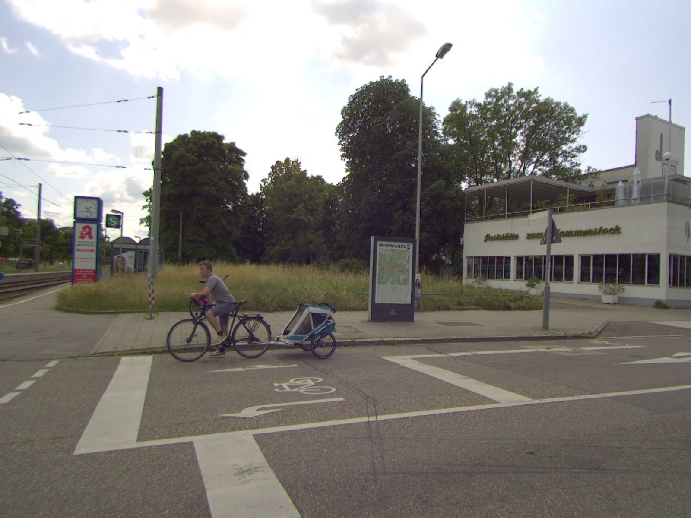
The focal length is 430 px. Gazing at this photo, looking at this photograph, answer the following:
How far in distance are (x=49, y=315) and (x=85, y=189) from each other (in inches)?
267

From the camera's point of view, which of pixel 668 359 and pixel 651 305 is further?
pixel 651 305

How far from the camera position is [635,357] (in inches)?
317

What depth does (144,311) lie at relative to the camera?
1108cm

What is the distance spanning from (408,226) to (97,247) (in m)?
22.8

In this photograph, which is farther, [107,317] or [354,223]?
[354,223]

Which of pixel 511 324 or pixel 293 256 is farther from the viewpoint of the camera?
pixel 293 256

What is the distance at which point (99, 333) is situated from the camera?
851 cm

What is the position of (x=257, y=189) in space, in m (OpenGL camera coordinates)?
(-15.46, 11.71, -74.08)

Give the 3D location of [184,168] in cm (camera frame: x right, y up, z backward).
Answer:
(-2043, 1103, -5331)

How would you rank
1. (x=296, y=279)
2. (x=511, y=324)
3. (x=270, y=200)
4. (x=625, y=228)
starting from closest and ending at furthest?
(x=511, y=324), (x=296, y=279), (x=625, y=228), (x=270, y=200)

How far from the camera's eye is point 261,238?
69.9 metres

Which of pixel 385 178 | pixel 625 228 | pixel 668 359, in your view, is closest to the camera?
pixel 668 359

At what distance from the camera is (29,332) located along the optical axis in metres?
8.26

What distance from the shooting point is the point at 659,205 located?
69.2 ft

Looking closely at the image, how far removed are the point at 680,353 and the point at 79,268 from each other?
1767 cm

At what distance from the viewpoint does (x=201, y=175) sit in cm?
5415

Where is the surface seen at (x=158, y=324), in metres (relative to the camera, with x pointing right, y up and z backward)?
(-4.23, -1.43, -9.47)

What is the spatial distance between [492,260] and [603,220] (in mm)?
7643

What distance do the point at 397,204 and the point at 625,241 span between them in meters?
17.5

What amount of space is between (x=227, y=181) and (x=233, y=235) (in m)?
9.77

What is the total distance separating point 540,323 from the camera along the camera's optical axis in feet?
41.1

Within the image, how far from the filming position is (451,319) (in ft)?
40.8
